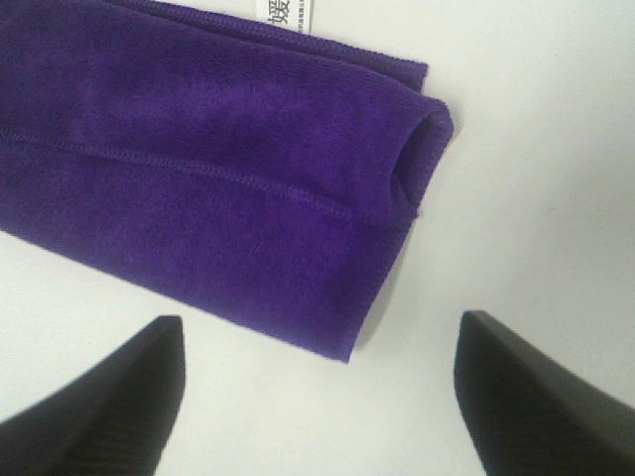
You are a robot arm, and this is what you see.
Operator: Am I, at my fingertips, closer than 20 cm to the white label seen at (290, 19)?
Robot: yes
